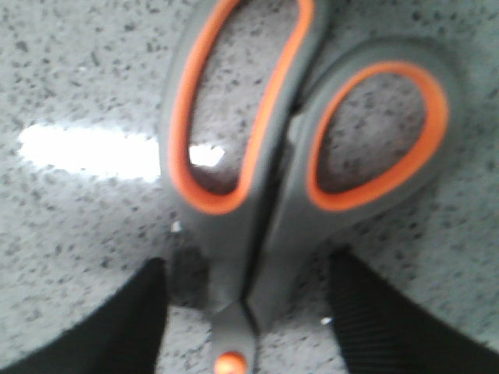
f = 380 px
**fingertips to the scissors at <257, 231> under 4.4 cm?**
Yes

